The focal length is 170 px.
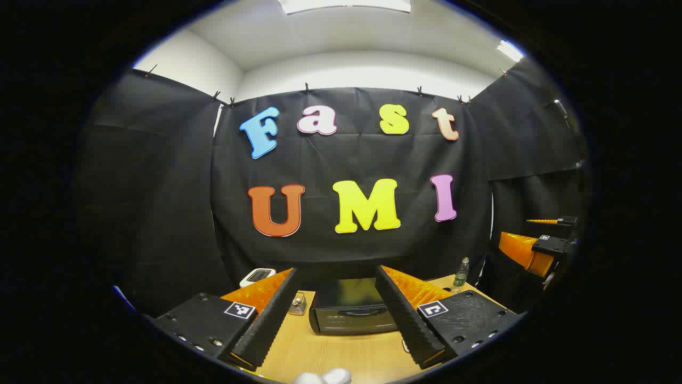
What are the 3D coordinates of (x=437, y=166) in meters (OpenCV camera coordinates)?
(0.564, -0.185, 0.849)

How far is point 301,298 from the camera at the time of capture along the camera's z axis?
60.3cm

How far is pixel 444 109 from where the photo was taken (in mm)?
849

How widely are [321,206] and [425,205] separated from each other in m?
0.551

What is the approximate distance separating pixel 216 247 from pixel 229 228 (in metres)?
0.155

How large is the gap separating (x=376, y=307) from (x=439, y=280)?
566 mm

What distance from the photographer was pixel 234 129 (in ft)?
2.790

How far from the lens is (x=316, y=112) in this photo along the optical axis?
0.909 metres

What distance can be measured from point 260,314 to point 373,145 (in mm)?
935

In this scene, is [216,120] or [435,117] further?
[435,117]

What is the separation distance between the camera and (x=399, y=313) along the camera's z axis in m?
0.075

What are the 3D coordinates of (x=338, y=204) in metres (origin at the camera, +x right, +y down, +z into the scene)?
(-0.005, 0.054, 0.848)

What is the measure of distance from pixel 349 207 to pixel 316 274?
43.1cm

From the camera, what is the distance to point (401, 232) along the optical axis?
0.825 meters

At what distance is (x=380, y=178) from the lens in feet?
2.859

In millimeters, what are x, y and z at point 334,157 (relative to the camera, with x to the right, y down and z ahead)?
(-25, -227, 875)

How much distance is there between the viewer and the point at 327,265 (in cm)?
79.2

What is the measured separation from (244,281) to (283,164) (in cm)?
68.6

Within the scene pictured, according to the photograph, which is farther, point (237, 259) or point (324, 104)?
point (324, 104)

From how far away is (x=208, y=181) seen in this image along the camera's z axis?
72.5 centimetres
